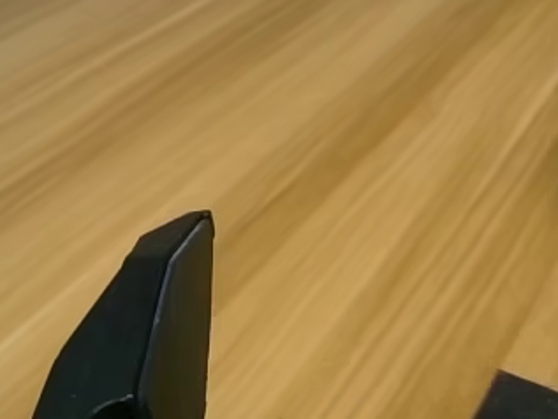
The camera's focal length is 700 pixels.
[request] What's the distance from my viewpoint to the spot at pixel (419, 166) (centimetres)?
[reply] approximately 44.4 cm
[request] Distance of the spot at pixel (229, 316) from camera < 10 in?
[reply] no
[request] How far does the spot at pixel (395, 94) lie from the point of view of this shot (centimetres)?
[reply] approximately 51.5 cm
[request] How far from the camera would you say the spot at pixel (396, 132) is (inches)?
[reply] approximately 18.7 in
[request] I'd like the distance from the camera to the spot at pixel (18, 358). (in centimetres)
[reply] approximately 35.6 cm
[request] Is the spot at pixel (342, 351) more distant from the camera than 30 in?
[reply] no
